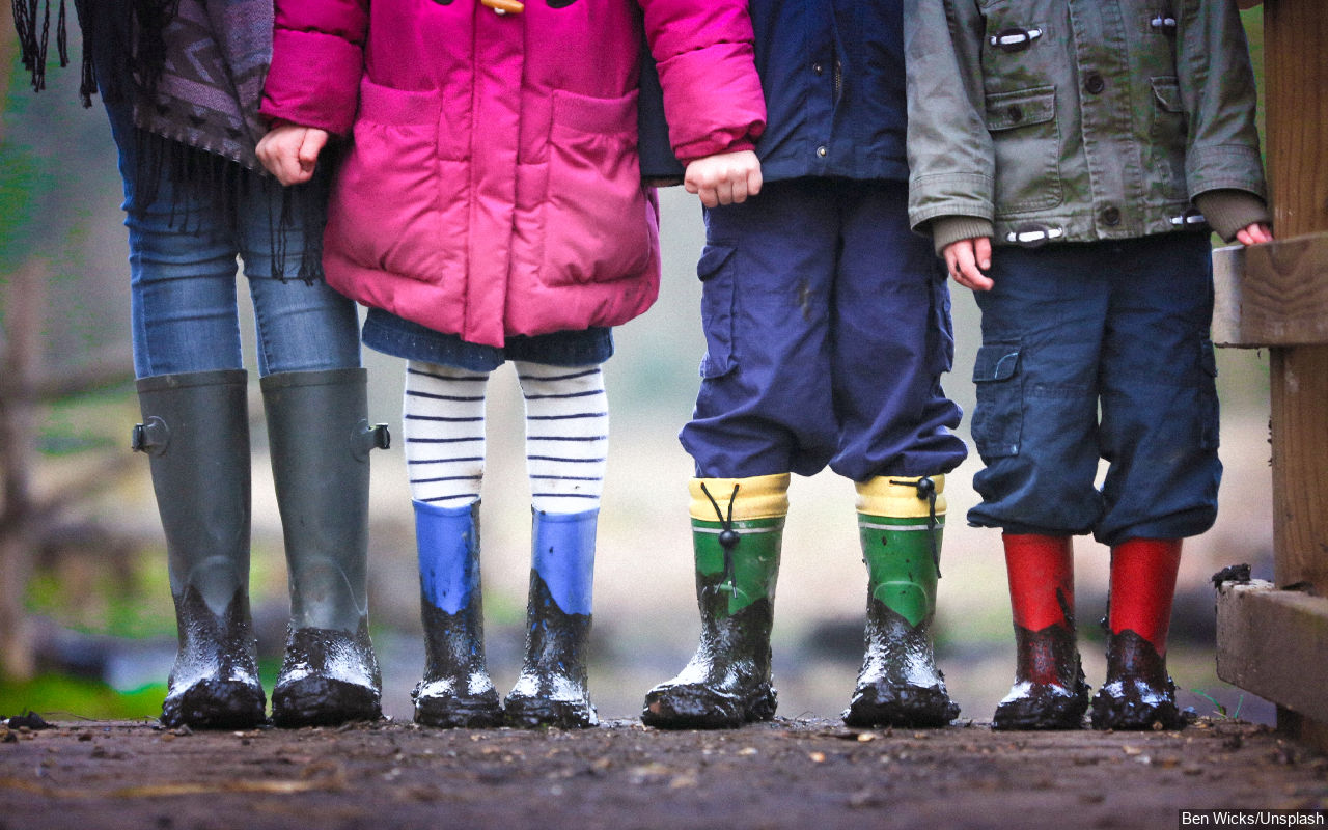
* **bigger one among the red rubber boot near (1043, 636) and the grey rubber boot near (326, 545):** the grey rubber boot
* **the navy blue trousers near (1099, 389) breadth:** 0.24 m
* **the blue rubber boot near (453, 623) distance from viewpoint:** 1.96 m
